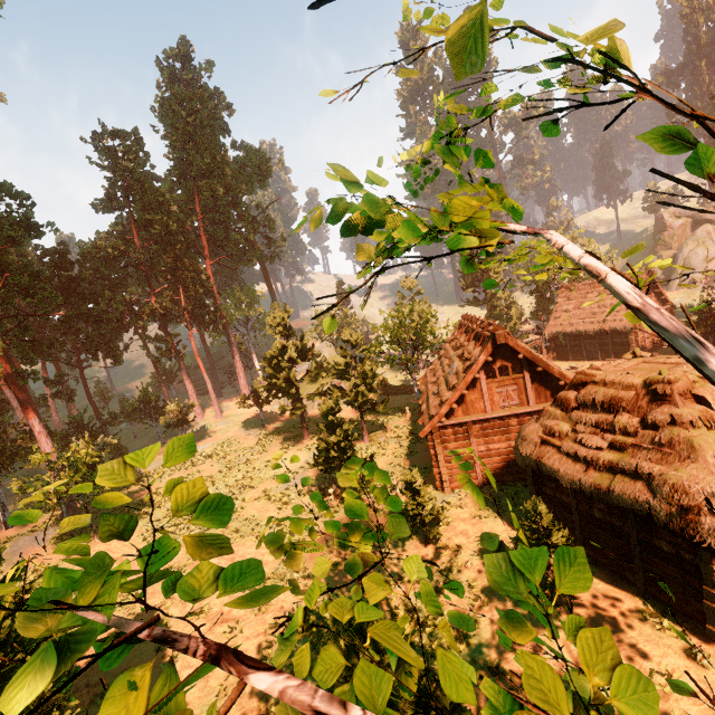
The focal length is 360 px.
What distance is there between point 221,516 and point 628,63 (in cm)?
388

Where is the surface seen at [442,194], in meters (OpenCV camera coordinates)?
(1.42, -2.70, 5.95)

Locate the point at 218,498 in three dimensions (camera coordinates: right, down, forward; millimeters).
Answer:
(-829, 842, 2131)

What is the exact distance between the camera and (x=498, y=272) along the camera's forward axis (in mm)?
54812

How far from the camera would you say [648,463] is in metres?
9.93

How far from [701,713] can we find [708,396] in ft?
25.0

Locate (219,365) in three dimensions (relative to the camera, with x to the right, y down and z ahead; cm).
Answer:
(-2620, 159, 6788)

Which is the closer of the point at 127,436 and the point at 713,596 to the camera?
the point at 713,596

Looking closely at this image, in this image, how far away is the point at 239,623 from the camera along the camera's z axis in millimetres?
13570

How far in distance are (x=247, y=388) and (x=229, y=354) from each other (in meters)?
21.0

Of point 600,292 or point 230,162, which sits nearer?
point 600,292

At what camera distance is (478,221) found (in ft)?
11.6

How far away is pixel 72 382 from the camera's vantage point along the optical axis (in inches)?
2933

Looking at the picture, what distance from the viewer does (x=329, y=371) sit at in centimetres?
4606

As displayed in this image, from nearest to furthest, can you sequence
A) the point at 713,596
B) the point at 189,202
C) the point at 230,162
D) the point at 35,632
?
the point at 35,632 → the point at 713,596 → the point at 230,162 → the point at 189,202

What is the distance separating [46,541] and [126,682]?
28.2m

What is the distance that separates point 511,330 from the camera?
44.1 meters

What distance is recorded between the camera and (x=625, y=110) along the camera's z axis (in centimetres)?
264

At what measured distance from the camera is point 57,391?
37.8m

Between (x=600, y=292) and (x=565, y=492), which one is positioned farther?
(x=600, y=292)

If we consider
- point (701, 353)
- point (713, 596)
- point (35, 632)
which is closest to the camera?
point (35, 632)

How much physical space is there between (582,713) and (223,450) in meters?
34.0

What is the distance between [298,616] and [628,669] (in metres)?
1.81
